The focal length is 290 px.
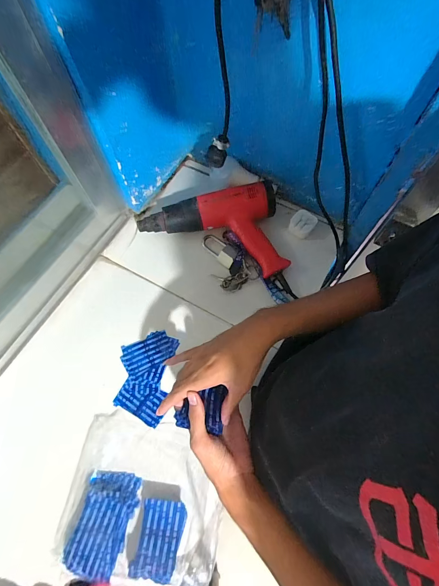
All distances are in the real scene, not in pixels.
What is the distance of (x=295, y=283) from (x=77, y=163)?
0.432 m

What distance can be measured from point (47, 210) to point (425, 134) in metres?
0.662

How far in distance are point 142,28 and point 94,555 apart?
0.738 m

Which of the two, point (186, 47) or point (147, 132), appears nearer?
point (186, 47)

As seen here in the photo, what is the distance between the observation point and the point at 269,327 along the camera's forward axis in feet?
1.159

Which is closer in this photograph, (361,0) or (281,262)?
(361,0)

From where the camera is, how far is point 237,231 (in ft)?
1.875

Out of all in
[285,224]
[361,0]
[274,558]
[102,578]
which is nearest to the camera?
[274,558]

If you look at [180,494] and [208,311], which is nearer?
[180,494]

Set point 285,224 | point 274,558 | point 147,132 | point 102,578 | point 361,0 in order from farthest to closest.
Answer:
point 285,224
point 147,132
point 102,578
point 361,0
point 274,558

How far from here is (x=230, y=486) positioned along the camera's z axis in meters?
0.336

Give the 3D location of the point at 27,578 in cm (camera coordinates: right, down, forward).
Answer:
(-26.1, 39.1, 40.4)

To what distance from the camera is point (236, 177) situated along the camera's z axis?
622 millimetres

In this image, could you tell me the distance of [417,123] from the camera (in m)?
0.387

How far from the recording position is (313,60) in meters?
0.418

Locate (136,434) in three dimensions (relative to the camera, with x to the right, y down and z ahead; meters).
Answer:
(-0.128, 0.223, 0.462)

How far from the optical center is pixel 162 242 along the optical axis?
1.956 feet

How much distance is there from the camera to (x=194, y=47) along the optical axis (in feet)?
1.548

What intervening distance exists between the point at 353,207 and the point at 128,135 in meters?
0.429

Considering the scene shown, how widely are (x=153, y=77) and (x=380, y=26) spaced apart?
350mm

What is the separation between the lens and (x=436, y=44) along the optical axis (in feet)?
1.074

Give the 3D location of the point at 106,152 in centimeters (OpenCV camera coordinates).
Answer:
(-18.3, -23.1, 49.1)

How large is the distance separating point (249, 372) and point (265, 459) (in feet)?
0.317
